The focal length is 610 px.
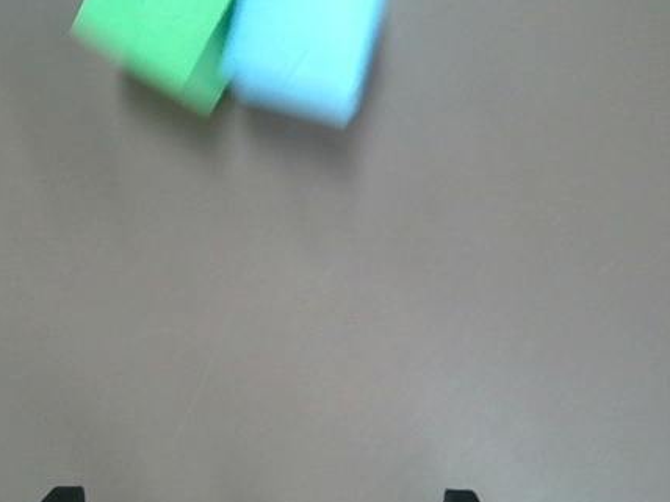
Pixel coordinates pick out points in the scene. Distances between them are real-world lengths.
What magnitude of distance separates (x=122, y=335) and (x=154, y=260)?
48 mm

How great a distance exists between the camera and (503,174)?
1.096 feet

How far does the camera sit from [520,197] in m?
0.33

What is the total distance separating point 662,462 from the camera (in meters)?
0.34

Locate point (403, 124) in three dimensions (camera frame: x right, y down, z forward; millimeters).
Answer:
(36, -68, 335)

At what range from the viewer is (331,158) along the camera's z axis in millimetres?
336

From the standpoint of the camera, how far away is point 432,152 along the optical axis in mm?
335

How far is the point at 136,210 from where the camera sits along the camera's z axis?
1.114 feet

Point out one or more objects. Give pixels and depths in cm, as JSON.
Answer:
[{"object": "green foam cube", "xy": [160, 7], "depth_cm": 27.9}]

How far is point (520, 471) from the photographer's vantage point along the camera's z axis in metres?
0.34

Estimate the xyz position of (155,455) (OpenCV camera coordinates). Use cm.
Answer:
(-10.5, 12.0, 34.2)

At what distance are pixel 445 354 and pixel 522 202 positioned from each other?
0.09 meters

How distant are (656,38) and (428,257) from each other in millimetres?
163

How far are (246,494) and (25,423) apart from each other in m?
0.14

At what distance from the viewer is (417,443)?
13.30 inches
